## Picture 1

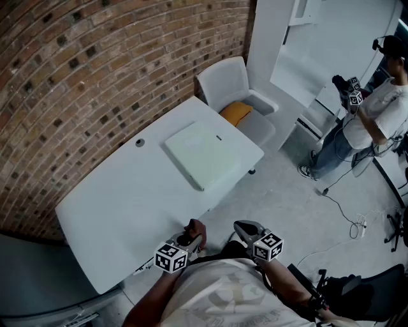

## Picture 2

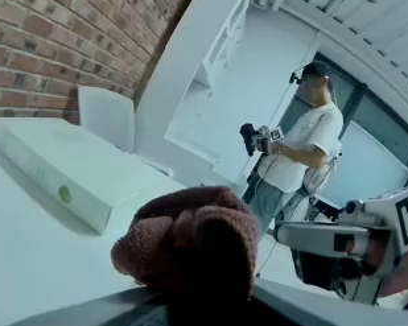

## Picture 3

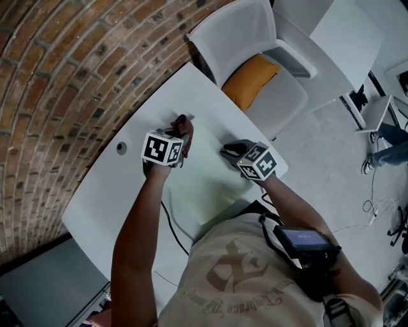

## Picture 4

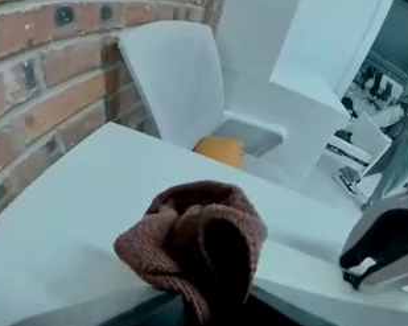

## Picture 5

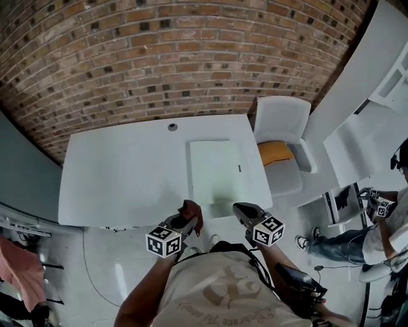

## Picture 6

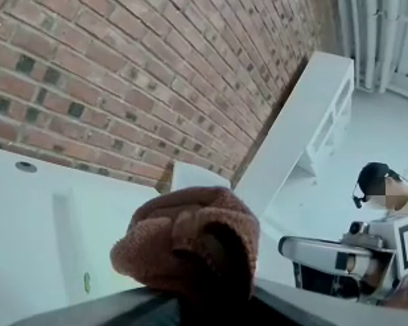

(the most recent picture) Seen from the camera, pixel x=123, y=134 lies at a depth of 26.7 inches.
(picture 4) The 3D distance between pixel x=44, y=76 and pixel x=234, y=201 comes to 11.4 inches.
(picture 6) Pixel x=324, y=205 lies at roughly 76.0 inches from the camera.
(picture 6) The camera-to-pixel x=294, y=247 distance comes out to 7.5 inches.
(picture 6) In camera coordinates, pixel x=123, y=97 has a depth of 24.5 inches.
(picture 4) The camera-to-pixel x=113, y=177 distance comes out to 10.1 inches.
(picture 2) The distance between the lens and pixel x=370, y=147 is 100.2 inches.
